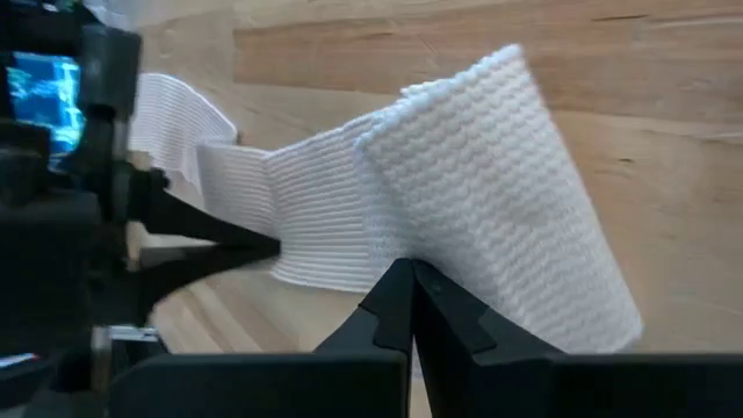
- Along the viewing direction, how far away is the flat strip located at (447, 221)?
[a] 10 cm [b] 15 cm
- [a] 10 cm
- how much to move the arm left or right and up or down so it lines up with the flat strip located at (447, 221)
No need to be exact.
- 1 cm right; 2 cm up
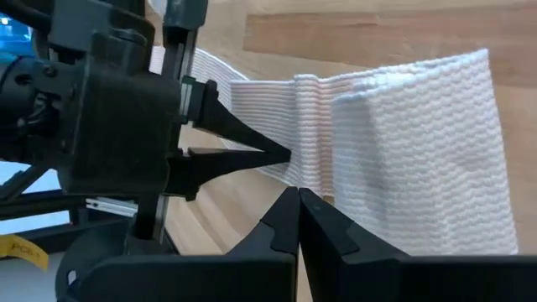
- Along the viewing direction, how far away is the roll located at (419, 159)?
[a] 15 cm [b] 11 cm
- [b] 11 cm
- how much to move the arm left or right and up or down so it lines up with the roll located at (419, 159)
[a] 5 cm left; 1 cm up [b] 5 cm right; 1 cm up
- [b] 5 cm right; 1 cm up
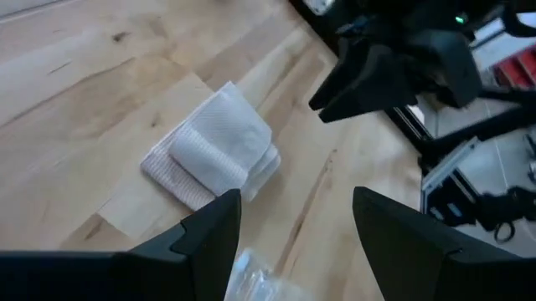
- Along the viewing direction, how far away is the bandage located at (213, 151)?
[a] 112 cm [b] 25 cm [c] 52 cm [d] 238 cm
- [b] 25 cm
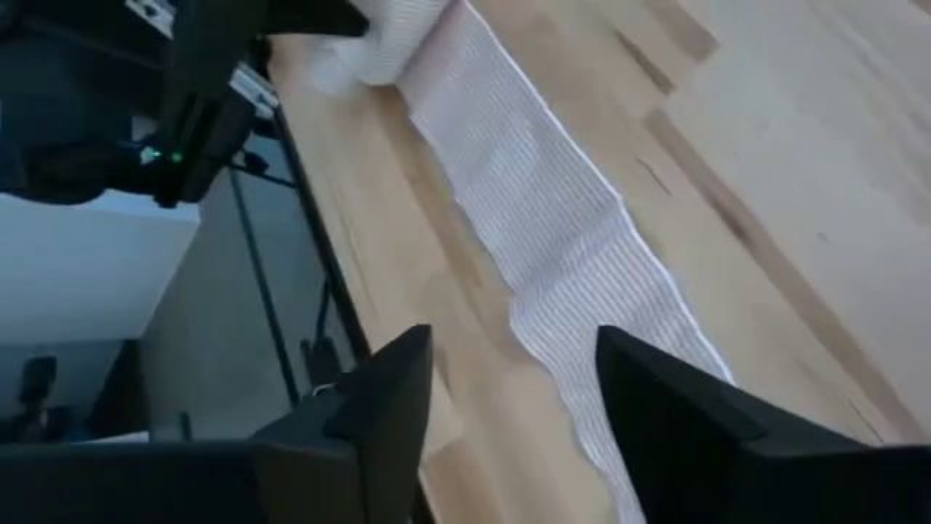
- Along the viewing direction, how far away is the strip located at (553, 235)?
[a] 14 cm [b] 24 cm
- [b] 24 cm
